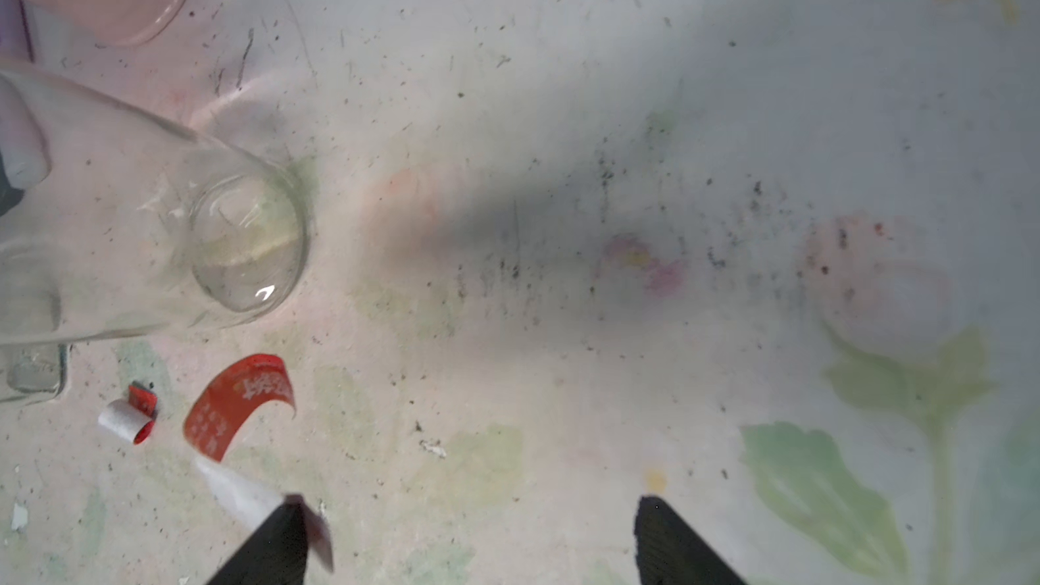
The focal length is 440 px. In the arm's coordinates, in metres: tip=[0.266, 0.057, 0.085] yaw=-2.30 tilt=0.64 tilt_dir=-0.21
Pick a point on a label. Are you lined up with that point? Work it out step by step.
Label: at (240, 405)
Going straight down, the gripper lands at: (530, 429)
Gap right in the picture ~ -0.139 m
Gap up in the picture ~ -0.004 m
Picture right, in the arm's axes = (cos(yaw), sin(yaw)) = (cos(-2.30), sin(-2.30)) = (-0.666, -0.746)
Picture up, in the arm's axes = (-sin(yaw), cos(yaw)) = (0.746, -0.666)
Move = gap right * picture right + gap up * picture up = -0.139 * (-0.666, -0.746) + (-0.004) * (0.746, -0.666) = (0.090, 0.106) m
Target = tip + move = (0.266, 0.057) + (0.090, 0.106) = (0.356, 0.163) m
Distance to move = sqrt(0.090**2 + 0.106**2) = 0.139 m
Lined up (within 0.02 m)? 0.139 >= 0.02, so no
